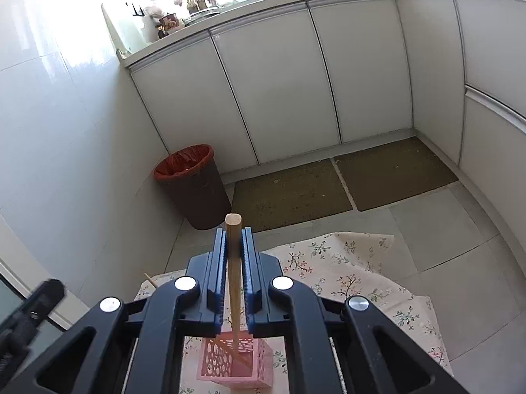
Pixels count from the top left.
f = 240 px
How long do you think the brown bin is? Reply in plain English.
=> The longest visible dimension of the brown bin is 36.7 centimeters.
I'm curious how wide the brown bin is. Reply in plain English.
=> The span of the brown bin from edge to edge is 21.7 centimeters.
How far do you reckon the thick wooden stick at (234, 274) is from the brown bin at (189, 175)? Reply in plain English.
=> The segment joining the thick wooden stick at (234, 274) and the brown bin at (189, 175) has a length of 76.4 centimeters.
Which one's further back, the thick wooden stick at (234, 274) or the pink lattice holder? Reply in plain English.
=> Comparing the thick wooden stick at (234, 274) with the pink lattice holder, the object at greater depth is the pink lattice holder.
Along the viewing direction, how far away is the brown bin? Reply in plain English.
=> From the viewpoint of this photo, the brown bin is 87.2 centimeters away.
